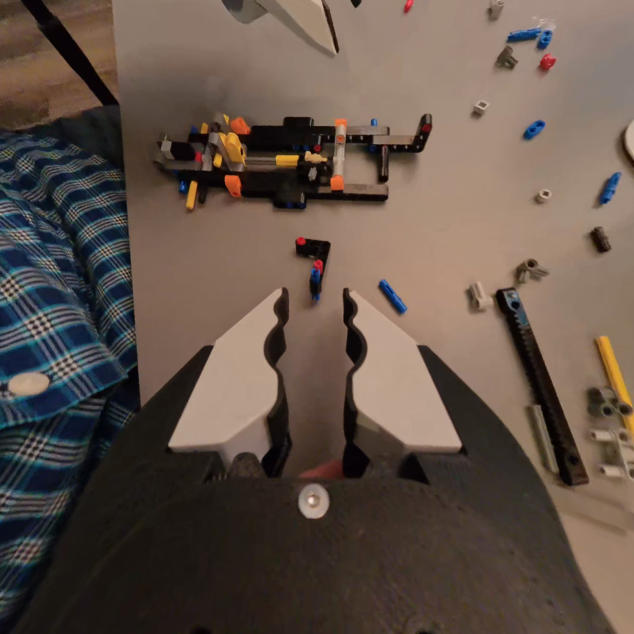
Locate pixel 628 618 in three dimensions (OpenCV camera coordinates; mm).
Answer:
(138, 134, 118)

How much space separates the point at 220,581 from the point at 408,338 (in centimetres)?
8.1

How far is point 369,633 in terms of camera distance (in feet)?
0.119

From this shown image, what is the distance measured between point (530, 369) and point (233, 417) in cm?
15.9

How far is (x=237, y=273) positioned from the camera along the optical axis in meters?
0.180

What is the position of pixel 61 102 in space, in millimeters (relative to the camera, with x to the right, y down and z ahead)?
(-1201, -1011, 1252)

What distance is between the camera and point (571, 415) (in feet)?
0.468

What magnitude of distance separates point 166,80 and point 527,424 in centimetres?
37.5

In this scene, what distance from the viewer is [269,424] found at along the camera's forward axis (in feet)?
0.227

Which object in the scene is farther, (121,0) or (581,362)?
(121,0)

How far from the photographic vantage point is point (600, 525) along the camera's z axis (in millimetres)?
128

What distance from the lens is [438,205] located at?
18.4cm

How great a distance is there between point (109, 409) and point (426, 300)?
21.0 centimetres

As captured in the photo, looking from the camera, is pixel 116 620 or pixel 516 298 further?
pixel 516 298

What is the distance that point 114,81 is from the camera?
1.258m

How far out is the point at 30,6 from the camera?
1.338ft

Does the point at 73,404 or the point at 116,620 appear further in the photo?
the point at 73,404
